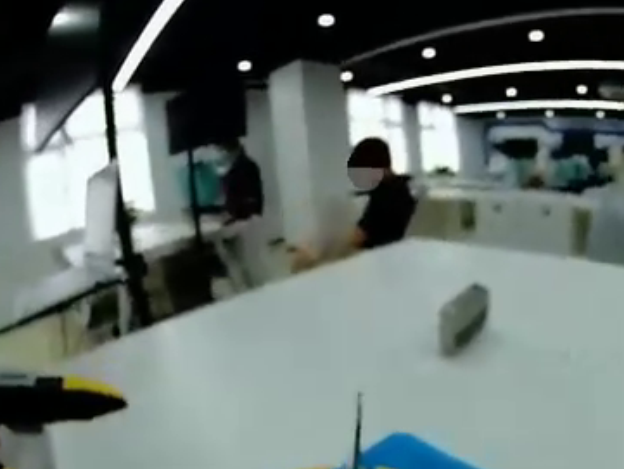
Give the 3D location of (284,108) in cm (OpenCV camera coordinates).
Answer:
(-33.0, -143.3, 397.3)

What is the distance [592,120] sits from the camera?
388.6 centimetres

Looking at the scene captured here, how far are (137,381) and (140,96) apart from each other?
4083mm

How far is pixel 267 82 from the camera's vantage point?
14.290ft

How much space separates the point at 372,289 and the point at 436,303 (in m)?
0.160

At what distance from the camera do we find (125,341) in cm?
63.5

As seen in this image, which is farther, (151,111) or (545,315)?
(151,111)

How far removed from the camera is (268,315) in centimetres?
69.1

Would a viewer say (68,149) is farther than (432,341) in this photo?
Yes

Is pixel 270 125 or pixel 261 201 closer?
pixel 261 201

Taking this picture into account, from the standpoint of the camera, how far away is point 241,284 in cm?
232.0

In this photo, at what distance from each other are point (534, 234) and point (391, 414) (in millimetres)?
2357

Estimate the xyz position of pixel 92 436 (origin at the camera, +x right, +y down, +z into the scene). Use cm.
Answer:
(-28.3, 23.5, 34.5)

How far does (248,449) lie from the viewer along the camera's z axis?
0.323 metres

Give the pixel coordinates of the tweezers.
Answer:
[356, 438]

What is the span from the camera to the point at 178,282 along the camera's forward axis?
8.311 feet

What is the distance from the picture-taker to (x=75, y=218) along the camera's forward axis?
3.156 metres

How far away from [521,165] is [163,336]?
17.022ft
